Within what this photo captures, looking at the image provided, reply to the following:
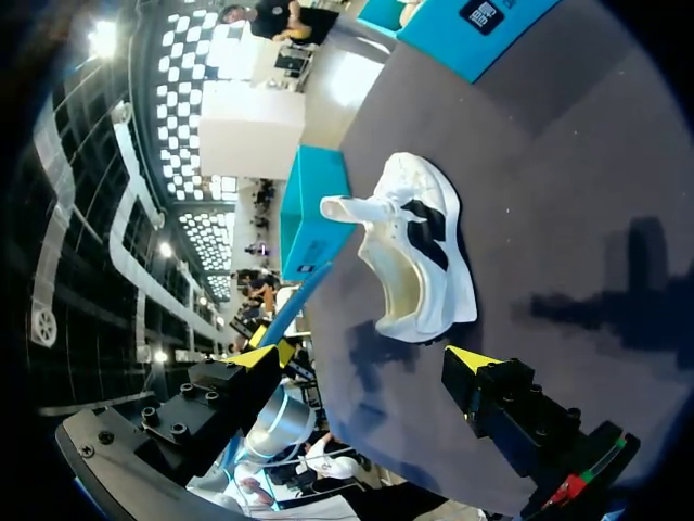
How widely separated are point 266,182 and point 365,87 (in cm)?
569.2

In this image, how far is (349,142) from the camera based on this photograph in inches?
24.25

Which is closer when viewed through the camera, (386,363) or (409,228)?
(409,228)

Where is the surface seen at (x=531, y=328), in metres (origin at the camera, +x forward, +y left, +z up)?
(0.193, -0.186, -0.067)

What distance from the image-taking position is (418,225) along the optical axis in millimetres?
270

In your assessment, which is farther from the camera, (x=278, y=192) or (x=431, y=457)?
(x=278, y=192)

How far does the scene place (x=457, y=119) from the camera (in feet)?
0.892

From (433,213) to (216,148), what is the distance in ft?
20.400

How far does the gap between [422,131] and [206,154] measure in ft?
20.639

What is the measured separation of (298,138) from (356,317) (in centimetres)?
564.1

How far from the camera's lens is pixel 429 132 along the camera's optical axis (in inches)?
12.88

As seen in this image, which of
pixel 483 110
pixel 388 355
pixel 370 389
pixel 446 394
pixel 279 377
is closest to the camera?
pixel 279 377

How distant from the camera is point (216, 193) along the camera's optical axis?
6.055m

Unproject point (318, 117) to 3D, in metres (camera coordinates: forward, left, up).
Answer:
(3.903, 0.899, 3.050)

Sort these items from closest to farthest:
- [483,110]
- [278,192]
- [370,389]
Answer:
[483,110] < [370,389] < [278,192]

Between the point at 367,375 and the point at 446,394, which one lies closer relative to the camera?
the point at 446,394

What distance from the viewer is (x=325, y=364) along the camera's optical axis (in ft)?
2.642

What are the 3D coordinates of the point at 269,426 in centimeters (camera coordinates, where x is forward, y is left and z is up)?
(34.0, 18.1, -31.1)

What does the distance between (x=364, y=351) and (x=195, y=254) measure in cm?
827.9

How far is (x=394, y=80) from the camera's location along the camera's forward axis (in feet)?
1.327

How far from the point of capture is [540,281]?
0.187m

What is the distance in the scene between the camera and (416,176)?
11.64 inches

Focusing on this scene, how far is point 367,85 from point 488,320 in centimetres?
304.5
